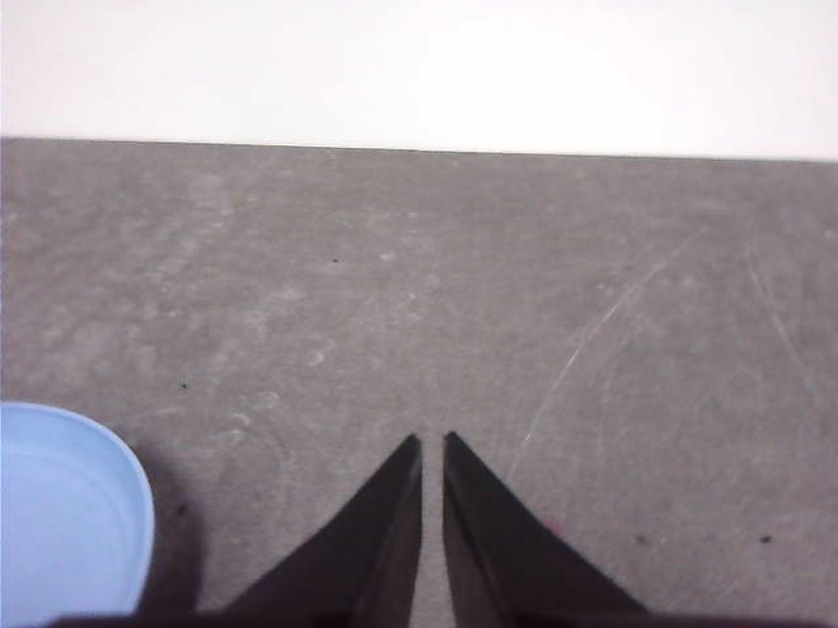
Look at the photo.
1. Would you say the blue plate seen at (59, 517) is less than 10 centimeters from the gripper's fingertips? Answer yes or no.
no
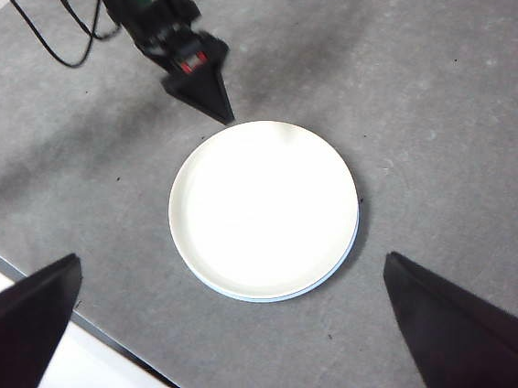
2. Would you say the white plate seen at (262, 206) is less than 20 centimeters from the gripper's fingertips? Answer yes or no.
no
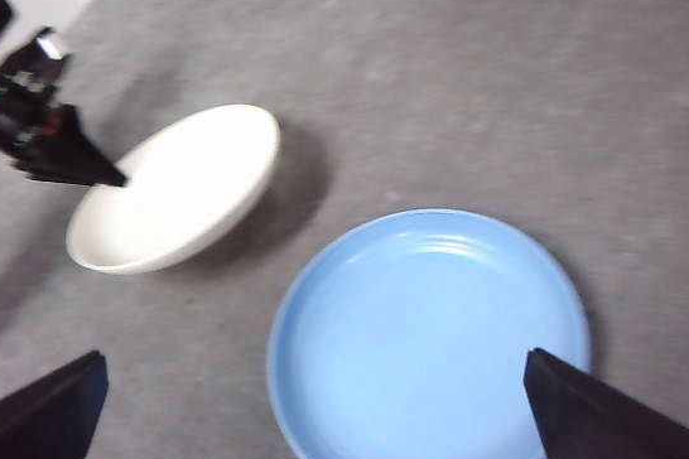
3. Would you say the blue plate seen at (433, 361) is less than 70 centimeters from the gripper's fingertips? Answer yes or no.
yes
